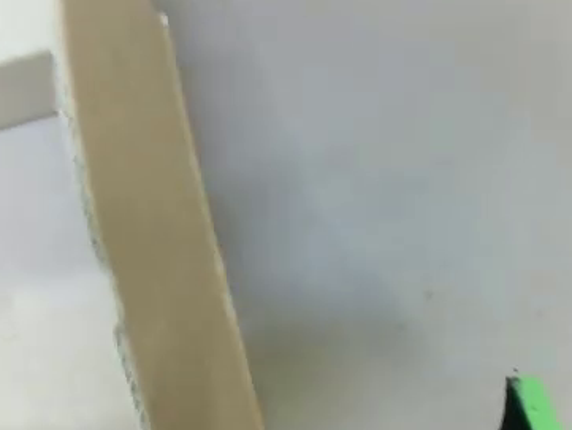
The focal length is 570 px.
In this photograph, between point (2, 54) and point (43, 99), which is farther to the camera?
point (43, 99)

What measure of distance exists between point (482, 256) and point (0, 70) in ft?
0.959

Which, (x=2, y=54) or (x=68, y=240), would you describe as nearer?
(x=2, y=54)

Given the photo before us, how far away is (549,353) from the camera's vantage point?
344 millimetres

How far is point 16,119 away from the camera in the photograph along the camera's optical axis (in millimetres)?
306

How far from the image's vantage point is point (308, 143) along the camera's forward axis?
0.337 m

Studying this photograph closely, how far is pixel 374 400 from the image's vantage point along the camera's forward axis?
1.088ft

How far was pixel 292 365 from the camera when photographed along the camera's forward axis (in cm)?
32.9

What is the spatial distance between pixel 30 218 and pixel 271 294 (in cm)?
15.0

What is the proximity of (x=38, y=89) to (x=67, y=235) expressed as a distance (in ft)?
0.285

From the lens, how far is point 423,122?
34.5cm

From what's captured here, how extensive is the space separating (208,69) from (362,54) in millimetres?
95

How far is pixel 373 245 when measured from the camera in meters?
0.337

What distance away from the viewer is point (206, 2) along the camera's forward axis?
0.336 metres

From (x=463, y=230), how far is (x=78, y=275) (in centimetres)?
23.4

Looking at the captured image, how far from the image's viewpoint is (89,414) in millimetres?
311

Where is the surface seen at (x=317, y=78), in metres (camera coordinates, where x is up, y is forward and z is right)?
(0.083, 0.340, 0.019)

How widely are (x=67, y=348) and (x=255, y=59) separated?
0.204 metres

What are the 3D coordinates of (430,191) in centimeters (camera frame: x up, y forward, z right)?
(1.5, 34.3, 8.8)

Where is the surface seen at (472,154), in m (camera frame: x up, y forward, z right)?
(0.039, 0.347, 0.118)
